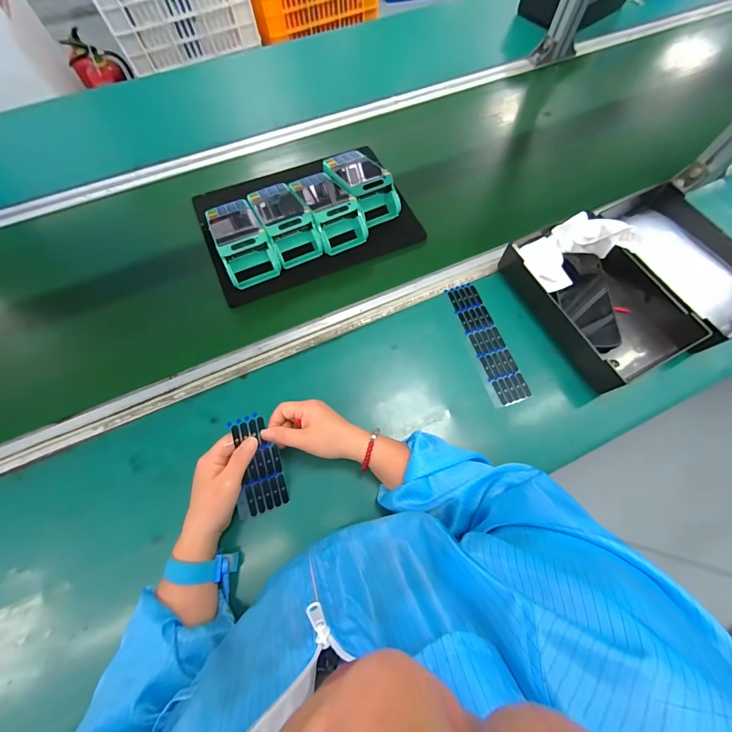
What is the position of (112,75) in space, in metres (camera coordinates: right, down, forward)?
(-1.069, -1.225, 1.420)

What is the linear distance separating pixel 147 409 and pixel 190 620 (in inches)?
10.63

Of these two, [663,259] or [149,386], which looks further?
[663,259]

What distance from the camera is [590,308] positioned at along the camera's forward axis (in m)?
0.59

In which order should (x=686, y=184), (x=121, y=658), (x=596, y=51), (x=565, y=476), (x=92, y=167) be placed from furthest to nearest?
(x=565, y=476) → (x=92, y=167) → (x=596, y=51) → (x=686, y=184) → (x=121, y=658)

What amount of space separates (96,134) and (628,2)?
5.381 feet

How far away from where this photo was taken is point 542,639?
16.2 centimetres

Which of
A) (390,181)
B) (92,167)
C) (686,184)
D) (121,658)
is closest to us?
(121,658)

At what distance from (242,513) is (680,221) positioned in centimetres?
84.4

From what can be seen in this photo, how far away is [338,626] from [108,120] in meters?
1.58

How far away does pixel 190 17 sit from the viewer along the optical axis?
3.766 feet

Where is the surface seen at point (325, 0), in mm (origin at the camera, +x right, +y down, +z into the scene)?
(-157, -1418, 1306)

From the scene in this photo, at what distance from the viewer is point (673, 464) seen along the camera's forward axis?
1401 millimetres

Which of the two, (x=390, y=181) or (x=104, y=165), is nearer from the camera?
(x=390, y=181)

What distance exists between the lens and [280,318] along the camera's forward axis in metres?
0.56

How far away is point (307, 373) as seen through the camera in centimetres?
49.9

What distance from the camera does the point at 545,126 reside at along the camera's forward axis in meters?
0.82

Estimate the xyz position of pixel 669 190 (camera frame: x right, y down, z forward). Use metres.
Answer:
(0.522, -0.302, 0.578)

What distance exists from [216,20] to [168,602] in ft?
5.56

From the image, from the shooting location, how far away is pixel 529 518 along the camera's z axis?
285 millimetres

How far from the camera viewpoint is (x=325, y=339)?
51.2 centimetres

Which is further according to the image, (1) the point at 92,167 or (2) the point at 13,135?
(1) the point at 92,167

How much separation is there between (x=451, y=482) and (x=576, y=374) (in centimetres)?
27.2
